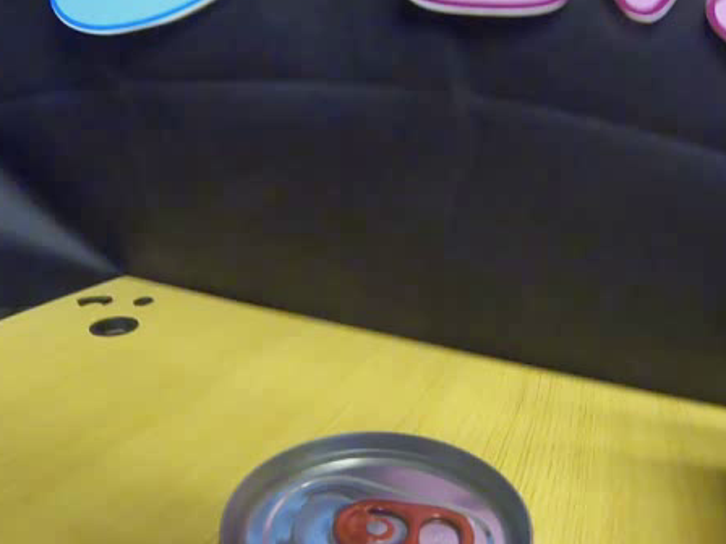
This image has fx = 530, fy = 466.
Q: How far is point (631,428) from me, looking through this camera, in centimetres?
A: About 38.0 centimetres.
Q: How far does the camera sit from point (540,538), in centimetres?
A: About 25.5 centimetres.
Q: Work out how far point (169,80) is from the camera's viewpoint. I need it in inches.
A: About 17.8 inches.
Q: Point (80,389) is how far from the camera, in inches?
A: About 15.6 inches.
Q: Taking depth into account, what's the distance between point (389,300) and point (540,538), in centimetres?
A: About 30.7 centimetres.
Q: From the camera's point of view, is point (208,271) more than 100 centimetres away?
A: No.
